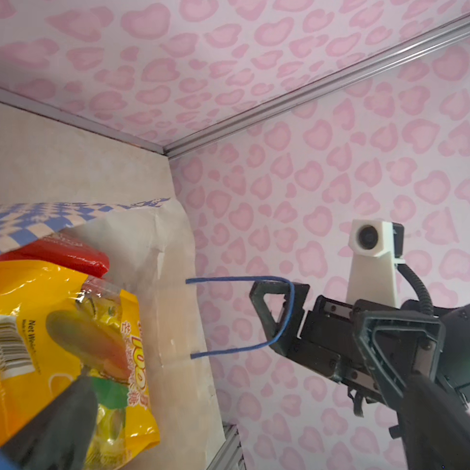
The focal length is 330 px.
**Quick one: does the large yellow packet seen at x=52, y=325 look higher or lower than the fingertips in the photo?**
higher

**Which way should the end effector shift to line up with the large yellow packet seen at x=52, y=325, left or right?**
left

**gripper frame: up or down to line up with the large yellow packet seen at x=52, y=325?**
down

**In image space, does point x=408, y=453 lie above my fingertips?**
no

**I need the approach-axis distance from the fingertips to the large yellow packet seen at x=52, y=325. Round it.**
12 cm

